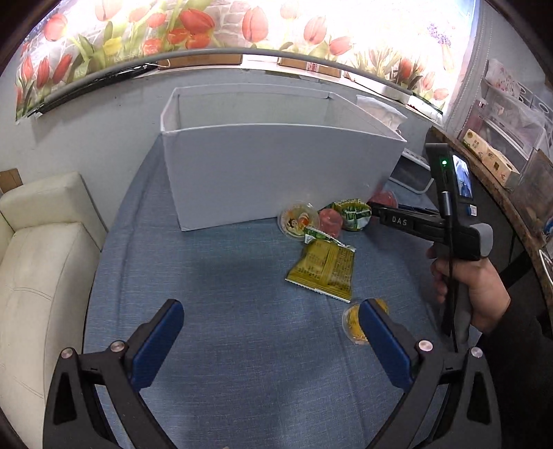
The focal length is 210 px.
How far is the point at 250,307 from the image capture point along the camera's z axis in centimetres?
18.7

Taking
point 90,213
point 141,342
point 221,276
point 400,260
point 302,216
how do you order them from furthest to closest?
point 90,213, point 400,260, point 302,216, point 221,276, point 141,342

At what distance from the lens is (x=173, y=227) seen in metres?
0.229

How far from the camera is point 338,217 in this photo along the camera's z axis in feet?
0.767

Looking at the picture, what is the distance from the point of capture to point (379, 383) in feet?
0.491

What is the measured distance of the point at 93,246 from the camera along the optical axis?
0.596 meters

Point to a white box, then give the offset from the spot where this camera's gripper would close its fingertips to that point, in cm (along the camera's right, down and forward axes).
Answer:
(276, 173), offset (0.4, -10.0, 7.5)

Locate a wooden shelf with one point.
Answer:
[505,201]

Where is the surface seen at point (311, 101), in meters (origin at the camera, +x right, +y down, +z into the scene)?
(0.073, -0.261, 0.337)

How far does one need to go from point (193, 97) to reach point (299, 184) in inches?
9.24

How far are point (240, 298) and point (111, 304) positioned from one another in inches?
5.34

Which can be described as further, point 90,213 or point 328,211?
point 90,213

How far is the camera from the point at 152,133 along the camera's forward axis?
0.466 meters

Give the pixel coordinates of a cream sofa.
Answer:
(37, 259)

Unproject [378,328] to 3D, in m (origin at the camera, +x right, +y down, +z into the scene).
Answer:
(0.049, 0.042, 0.084)

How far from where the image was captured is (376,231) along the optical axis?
0.275 m

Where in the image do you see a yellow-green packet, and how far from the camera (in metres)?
(323, 269), 0.204 metres

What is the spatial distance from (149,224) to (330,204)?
0.760 feet

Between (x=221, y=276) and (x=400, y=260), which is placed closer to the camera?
(x=221, y=276)

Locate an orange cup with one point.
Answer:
(354,325)

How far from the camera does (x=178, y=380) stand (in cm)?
13.4

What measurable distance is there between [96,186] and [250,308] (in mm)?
741
